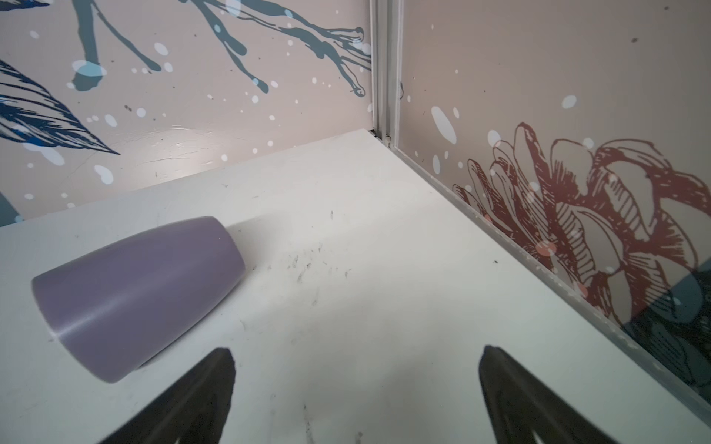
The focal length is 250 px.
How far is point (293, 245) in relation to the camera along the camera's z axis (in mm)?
285

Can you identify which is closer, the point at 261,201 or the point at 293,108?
the point at 261,201

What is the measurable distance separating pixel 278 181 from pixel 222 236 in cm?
19.7

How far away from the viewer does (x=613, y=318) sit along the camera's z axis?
22.3 cm

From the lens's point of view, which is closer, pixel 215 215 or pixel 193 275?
pixel 193 275

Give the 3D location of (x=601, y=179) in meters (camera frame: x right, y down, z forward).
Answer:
(0.205, -0.032, 0.206)

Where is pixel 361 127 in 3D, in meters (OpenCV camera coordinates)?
(0.015, -0.171, 0.489)

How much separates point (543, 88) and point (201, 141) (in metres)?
0.446

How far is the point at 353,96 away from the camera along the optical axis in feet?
1.473

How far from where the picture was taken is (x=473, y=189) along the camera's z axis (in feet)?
1.128

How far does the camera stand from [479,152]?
0.317 meters

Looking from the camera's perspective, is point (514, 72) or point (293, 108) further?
point (293, 108)

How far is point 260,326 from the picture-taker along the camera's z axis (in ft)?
0.690

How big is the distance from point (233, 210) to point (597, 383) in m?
0.402

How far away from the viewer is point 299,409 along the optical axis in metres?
0.167

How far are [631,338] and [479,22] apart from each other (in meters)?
0.316

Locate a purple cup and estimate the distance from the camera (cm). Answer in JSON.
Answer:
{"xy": [138, 292], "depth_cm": 16.8}

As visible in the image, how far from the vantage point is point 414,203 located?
0.328 m
